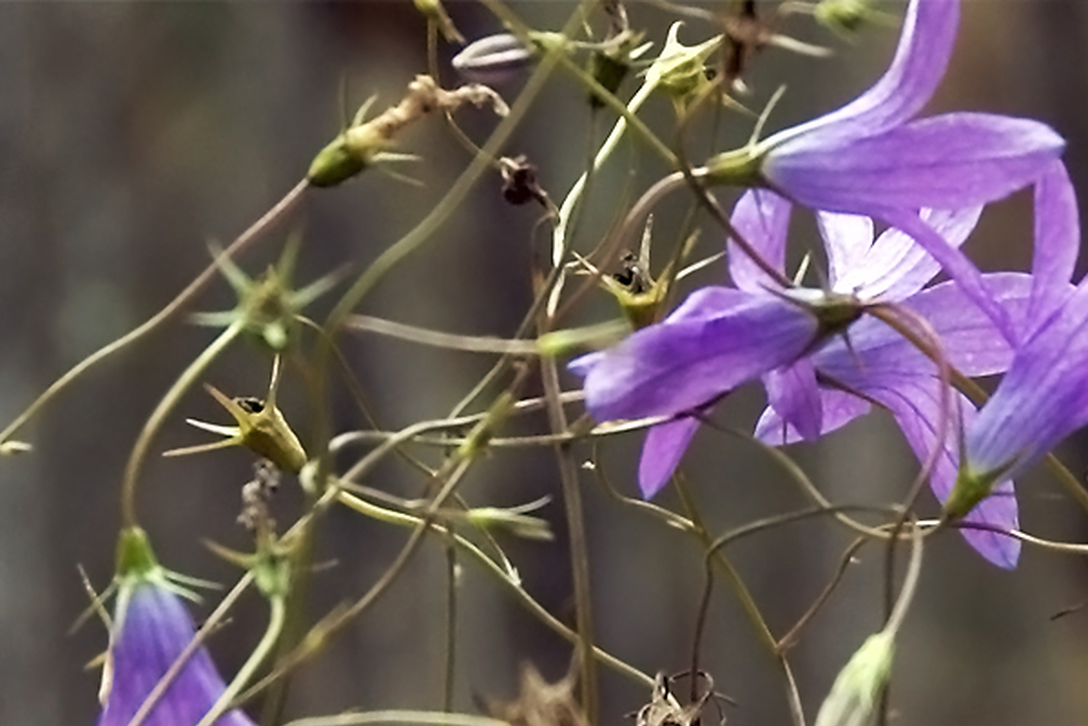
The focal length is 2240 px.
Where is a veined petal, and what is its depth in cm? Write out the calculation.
Location: (916, 164)
Edges: (767, 178), (1061, 149)
Size in the image = √((1061 - 767)² + (178 - 149)²) = 295 px
Real size ≈ 2.3 cm
Depth = focal length × real size / size in the image = 2240 × 2.3 / 295 = 17.5 cm
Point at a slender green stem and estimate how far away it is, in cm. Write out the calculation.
Location: (164, 416)
Edges: (120, 512), (238, 320)
Size in the image = √((238 - 120)² + (512 - 320)²) = 225 px
Real size ≈ 1.6 cm
Depth = focal length × real size / size in the image = 2240 × 1.6 / 225 = 15.9 cm
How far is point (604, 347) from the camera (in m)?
0.17
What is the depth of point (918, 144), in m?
0.17
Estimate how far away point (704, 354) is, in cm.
16.4
